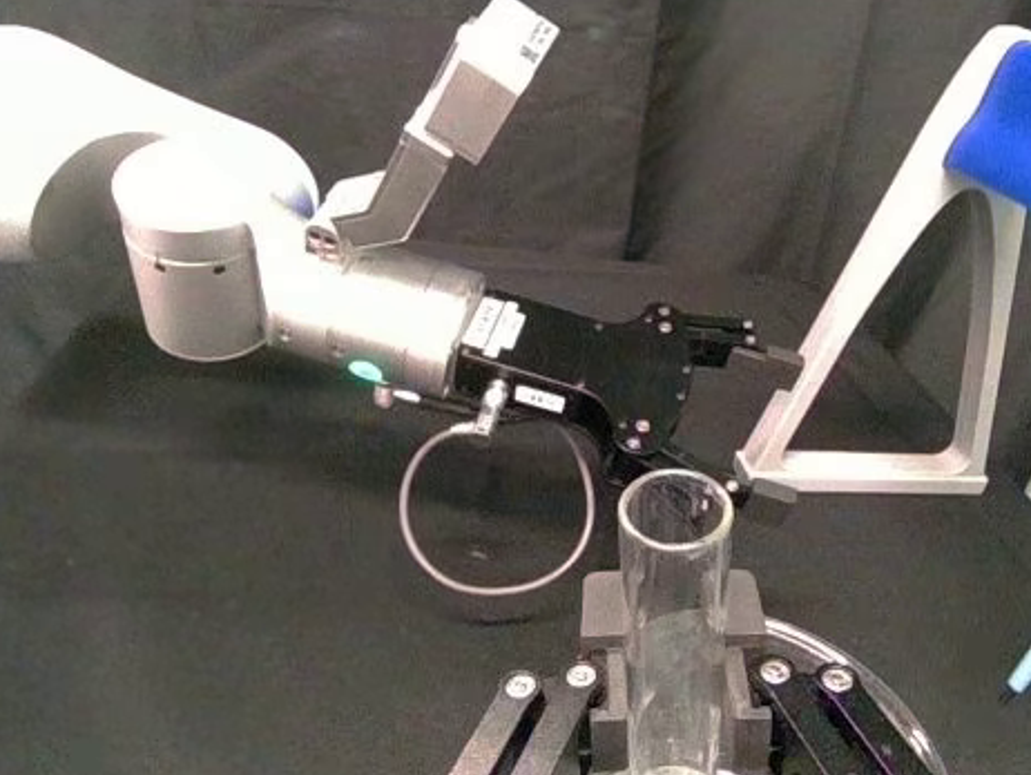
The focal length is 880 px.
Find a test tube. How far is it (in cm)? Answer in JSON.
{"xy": [677, 512], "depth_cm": 16.4}
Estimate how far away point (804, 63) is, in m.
0.782
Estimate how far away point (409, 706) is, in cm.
34.2
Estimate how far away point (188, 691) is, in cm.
33.2
